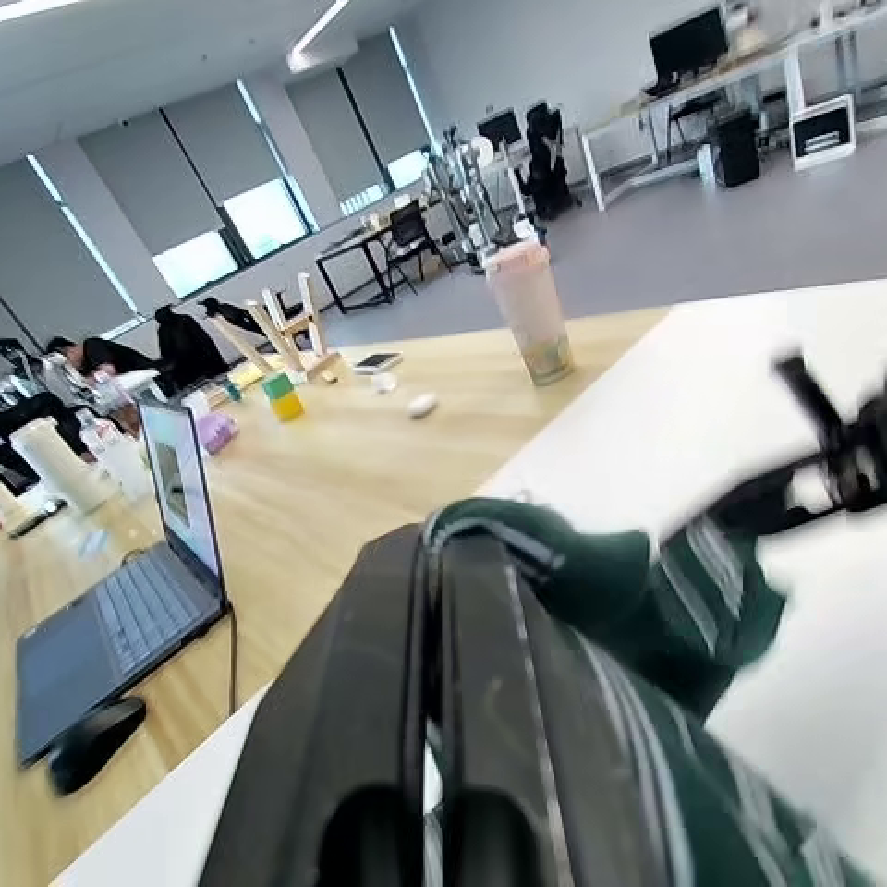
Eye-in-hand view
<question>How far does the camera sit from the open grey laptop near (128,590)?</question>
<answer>around 741 millimetres</answer>
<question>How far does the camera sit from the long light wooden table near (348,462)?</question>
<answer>around 808 millimetres</answer>
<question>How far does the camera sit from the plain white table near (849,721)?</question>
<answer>around 281 millimetres</answer>
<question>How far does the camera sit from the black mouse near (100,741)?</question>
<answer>around 509 millimetres</answer>
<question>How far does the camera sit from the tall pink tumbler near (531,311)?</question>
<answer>around 712 millimetres</answer>
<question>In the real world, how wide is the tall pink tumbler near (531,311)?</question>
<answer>around 72 millimetres</answer>
